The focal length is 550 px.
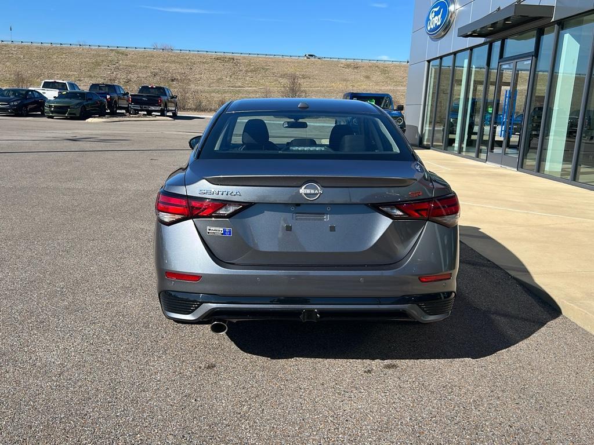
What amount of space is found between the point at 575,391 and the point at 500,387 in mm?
420

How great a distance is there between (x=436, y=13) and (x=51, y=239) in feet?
52.5

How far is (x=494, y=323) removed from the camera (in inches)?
162

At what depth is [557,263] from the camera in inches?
216

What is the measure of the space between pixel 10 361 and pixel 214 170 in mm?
1706

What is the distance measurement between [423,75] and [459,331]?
18.3 metres

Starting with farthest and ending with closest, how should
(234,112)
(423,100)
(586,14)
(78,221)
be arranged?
1. (423,100)
2. (586,14)
3. (78,221)
4. (234,112)

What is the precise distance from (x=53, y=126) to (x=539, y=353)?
24857mm

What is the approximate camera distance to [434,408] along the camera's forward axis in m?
2.94

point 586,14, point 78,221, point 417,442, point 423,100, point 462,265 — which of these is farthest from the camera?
point 423,100

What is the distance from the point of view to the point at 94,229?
659cm

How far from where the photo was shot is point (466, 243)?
20.7ft

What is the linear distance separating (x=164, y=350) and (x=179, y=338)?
0.67 ft

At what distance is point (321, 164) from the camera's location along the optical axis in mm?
3150

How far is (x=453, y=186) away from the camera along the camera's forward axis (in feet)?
34.7

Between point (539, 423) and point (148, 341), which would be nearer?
point (539, 423)

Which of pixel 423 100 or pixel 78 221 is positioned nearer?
pixel 78 221

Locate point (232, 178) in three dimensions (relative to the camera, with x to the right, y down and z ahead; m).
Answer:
(-0.35, -0.24, 3.02)

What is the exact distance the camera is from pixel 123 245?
5.90 meters

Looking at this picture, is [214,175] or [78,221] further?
[78,221]

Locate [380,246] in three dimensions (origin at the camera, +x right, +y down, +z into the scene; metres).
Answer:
(0.46, 0.13, 3.05)

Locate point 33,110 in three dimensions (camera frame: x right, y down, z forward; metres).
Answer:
(-15.38, -6.51, 32.31)

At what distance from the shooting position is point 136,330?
3836mm
